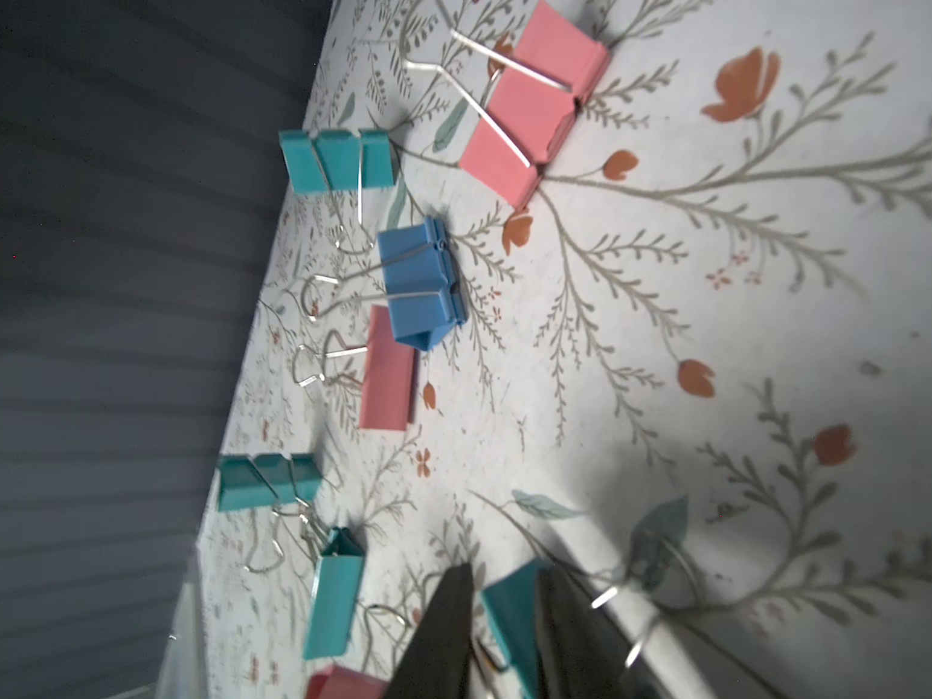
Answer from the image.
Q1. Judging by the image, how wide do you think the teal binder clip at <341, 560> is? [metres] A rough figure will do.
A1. 0.02 metres

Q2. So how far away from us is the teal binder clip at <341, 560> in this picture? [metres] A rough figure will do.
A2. 0.19 metres

